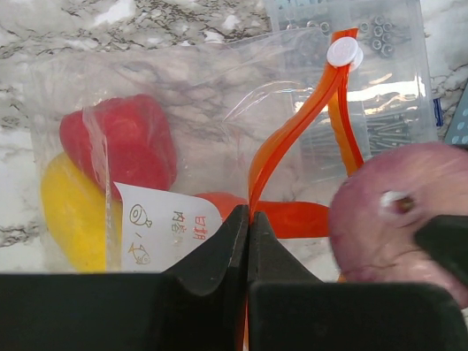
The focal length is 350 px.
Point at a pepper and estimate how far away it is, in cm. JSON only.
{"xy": [122, 131], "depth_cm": 25.1}
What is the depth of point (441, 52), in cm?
35.8
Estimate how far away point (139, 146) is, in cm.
25.6
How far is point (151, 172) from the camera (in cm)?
26.7
